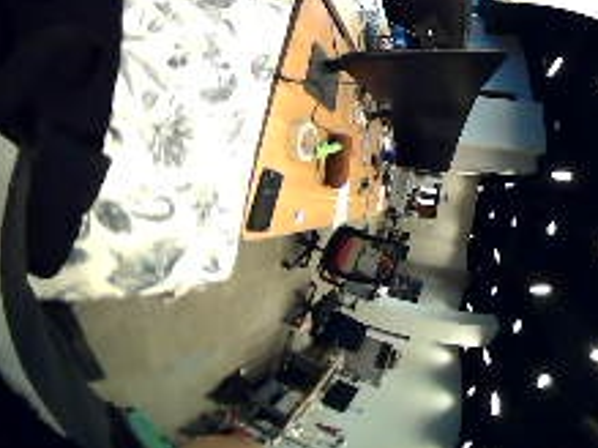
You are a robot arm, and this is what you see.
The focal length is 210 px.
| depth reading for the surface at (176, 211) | 10.2 inches |
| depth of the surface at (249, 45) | 10.0 inches |
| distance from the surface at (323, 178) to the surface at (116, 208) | 26.1 inches |
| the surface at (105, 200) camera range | 6.8 inches |
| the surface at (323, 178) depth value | 29.9 inches |
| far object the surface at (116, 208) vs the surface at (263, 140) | the surface at (263, 140) |
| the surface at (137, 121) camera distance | 6.7 inches |
